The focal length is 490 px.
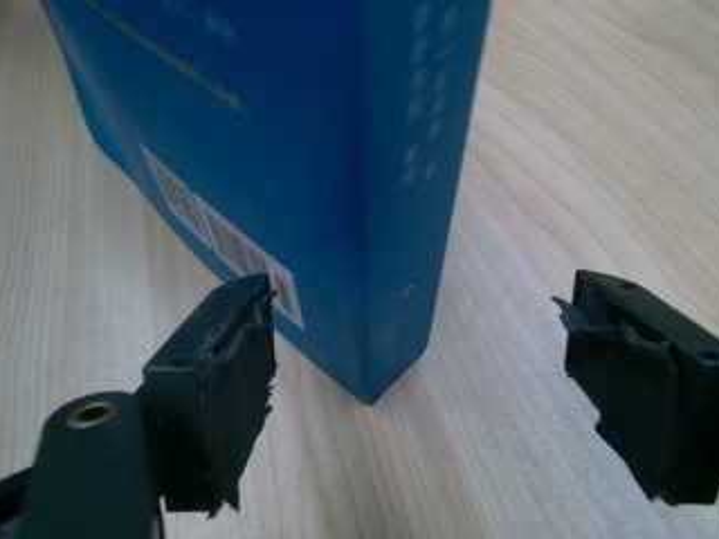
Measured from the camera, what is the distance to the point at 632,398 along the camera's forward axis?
0.252ft

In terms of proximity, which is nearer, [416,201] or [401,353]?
[416,201]

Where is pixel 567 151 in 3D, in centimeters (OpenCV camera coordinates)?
(9.0, -5.1, 20.8)

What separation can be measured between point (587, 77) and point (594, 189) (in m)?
0.082

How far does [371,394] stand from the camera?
139mm

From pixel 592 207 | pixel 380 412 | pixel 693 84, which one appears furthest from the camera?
pixel 693 84

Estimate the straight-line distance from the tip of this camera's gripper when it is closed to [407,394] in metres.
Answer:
0.046

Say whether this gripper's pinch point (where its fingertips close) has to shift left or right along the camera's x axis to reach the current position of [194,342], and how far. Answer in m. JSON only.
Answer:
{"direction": "left", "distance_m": 0.038}

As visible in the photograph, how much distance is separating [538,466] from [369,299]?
0.072 m

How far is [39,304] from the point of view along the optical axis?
167 mm

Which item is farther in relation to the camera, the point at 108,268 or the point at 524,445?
the point at 108,268

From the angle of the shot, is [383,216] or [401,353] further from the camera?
[401,353]

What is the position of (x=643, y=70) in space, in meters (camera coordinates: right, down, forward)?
(0.146, -0.102, 0.244)

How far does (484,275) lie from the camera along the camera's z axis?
0.560 feet

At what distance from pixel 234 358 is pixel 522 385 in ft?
0.333

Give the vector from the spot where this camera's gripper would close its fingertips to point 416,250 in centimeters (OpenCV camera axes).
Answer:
(-0.1, -1.1, -0.2)

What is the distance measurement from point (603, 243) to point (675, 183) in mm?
51

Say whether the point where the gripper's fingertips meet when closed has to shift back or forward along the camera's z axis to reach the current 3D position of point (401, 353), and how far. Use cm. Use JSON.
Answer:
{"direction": "forward", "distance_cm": 2.6}

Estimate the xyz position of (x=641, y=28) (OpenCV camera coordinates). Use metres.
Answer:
(0.161, -0.138, 0.269)

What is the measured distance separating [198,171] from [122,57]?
0.036 m

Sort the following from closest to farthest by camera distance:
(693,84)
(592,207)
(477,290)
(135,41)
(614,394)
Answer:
(614,394), (135,41), (477,290), (592,207), (693,84)

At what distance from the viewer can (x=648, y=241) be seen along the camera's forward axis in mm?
178

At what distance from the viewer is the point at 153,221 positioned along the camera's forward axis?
188 mm

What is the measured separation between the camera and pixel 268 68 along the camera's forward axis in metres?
0.084

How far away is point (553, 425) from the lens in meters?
0.139

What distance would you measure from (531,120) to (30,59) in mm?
250

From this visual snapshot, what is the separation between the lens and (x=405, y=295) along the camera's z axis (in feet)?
0.390
